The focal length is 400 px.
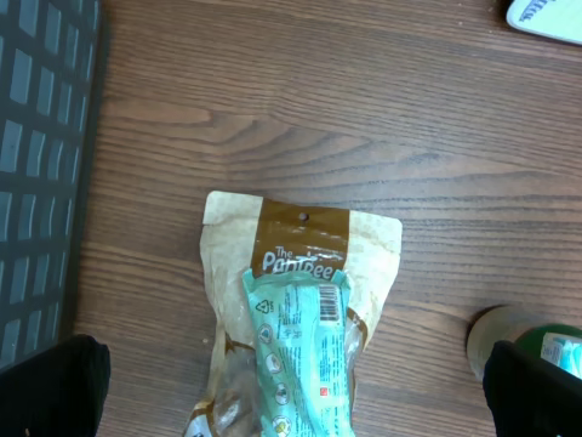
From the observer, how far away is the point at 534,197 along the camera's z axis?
0.31 m

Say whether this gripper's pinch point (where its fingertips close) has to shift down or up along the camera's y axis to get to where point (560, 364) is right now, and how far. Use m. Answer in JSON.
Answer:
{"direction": "down", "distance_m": 0.043}

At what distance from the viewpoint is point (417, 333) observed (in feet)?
1.02

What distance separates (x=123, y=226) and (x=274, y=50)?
18.7cm

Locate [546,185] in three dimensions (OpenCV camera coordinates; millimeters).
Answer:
(204, -27, 311)

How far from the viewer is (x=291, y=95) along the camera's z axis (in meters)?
0.32

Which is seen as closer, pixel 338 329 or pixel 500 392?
pixel 500 392

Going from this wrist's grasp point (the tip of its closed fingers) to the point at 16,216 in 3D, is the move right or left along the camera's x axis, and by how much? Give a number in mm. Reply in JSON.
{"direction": "left", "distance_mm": 146}

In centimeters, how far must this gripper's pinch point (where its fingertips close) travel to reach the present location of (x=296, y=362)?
17.8

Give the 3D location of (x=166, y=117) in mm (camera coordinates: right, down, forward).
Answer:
(-100, -82, 318)

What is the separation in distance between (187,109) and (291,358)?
0.679ft

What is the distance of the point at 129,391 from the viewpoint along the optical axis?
31.6 cm

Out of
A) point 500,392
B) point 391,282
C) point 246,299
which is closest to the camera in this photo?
point 500,392

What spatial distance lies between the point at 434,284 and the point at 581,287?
117 millimetres

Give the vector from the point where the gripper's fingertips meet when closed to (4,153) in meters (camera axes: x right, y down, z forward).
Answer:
(-0.141, -0.066, 0.098)

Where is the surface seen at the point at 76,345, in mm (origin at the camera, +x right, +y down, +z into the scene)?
(-47, 28, 87)

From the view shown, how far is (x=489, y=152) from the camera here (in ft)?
1.02

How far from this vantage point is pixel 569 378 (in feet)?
0.24

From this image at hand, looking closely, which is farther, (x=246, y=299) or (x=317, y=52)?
(x=317, y=52)

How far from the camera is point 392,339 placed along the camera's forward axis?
1.024ft

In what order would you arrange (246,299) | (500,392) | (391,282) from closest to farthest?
(500,392) → (246,299) → (391,282)

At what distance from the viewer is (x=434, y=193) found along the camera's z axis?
31.3cm

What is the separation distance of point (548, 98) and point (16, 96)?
1.198 ft

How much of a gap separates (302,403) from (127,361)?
6.00 inches

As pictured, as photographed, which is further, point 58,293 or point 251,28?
point 251,28

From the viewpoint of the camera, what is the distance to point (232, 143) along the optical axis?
31.7cm

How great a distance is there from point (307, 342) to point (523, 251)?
18.9 centimetres
